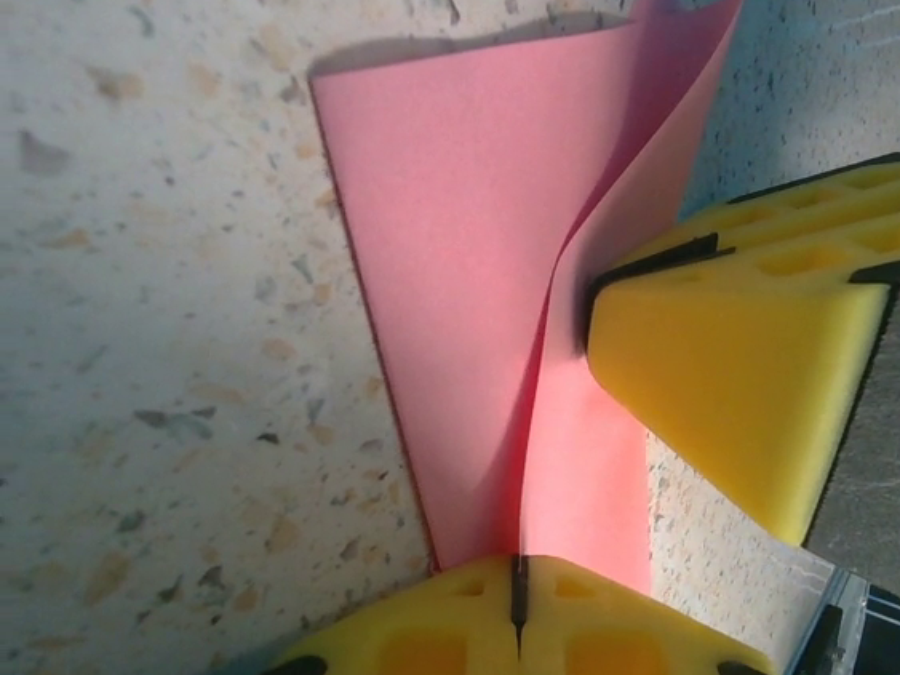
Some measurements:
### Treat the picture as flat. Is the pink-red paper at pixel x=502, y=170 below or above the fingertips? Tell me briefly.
The pink-red paper at pixel x=502, y=170 appears above the fingertips in the picture.

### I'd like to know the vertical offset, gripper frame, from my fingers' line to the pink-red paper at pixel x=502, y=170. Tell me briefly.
5.9 centimetres up.

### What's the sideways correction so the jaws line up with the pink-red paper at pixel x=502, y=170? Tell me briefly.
0.3 centimetres to the left.

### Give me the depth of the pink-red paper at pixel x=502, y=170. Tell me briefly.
Somewhere near 7.8 centimetres.

